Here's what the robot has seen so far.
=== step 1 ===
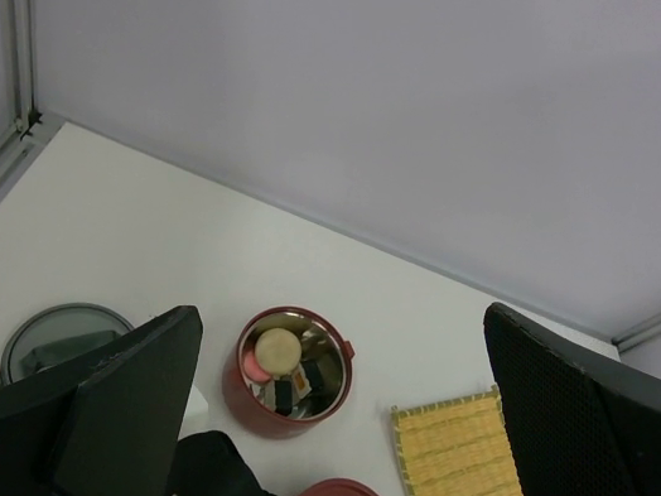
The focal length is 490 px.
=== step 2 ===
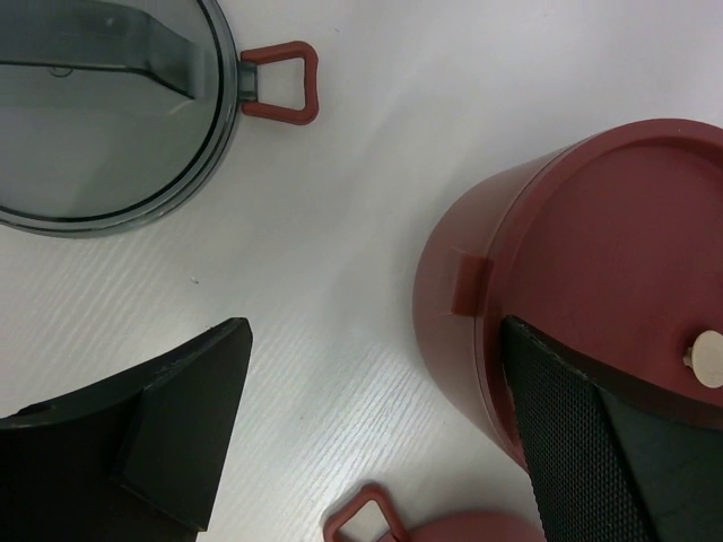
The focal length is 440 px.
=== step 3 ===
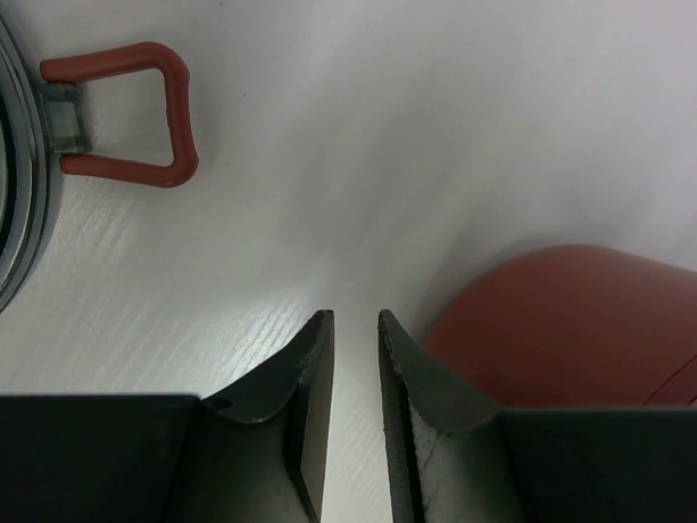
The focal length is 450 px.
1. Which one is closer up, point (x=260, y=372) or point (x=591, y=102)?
point (x=260, y=372)
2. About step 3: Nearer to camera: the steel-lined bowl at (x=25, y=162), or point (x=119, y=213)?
the steel-lined bowl at (x=25, y=162)
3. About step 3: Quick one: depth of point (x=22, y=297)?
0.133 meters
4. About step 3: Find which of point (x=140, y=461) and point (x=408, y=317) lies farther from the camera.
point (x=408, y=317)
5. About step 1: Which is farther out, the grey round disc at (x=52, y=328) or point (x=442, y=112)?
point (x=442, y=112)
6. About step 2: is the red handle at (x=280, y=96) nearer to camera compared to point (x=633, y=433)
no
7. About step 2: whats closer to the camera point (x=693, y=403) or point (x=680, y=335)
point (x=693, y=403)
